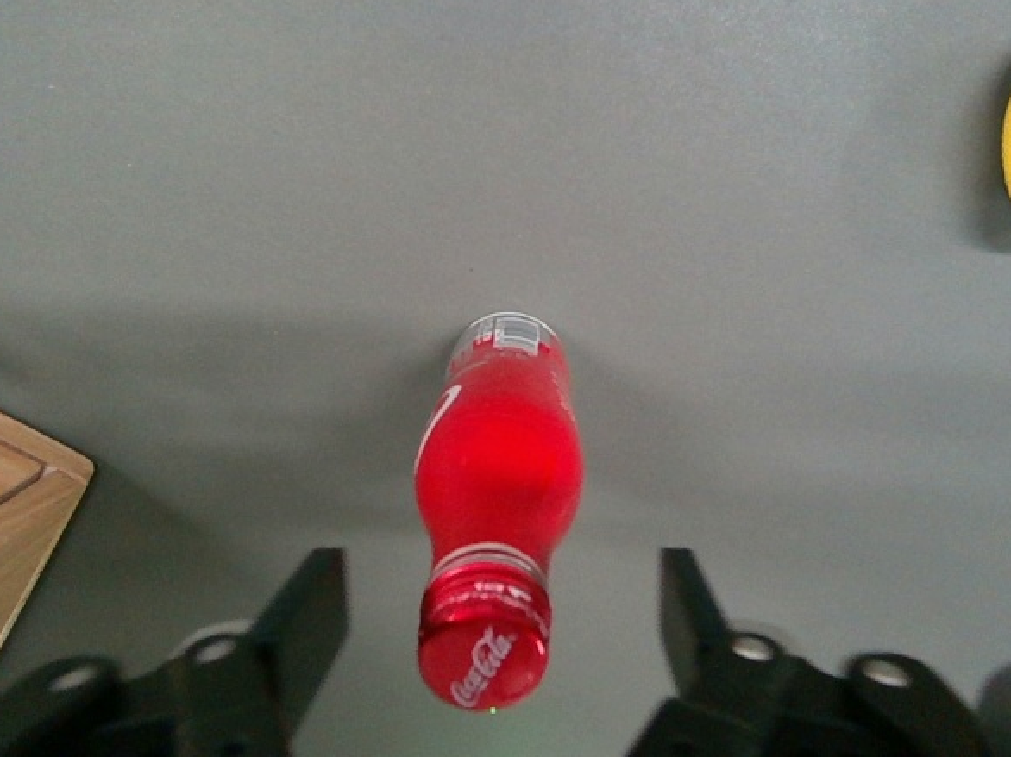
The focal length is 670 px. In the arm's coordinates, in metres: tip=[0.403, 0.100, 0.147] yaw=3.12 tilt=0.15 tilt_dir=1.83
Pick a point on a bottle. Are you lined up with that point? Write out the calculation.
Bottle: pixel (499, 456)
Where the gripper would land: (494, 572)
Offset right in the picture ≈ 0.002 m
Offset up in the picture ≈ 0.019 m
Picture right, in the arm's axes = (cos(yaw), sin(yaw)) = (cos(3.12), sin(3.12)) = (-1.000, 0.022)
Picture up, in the arm's axes = (-sin(yaw), cos(yaw)) = (-0.022, -1.000)
Move = offset right × picture right + offset up × picture up = 0.002 × (-1.000, 0.022) + 0.019 × (-0.022, -1.000) = (-0.002, -0.019) m
Goal = tip + move = (0.403, 0.100) + (-0.002, -0.019) = (0.401, 0.081) m
Length of the move = √((-0.002)² + (-0.019)²) = 0.019 m
Lined up (within 0.02 m)? 0.019 < 0.02, so yes
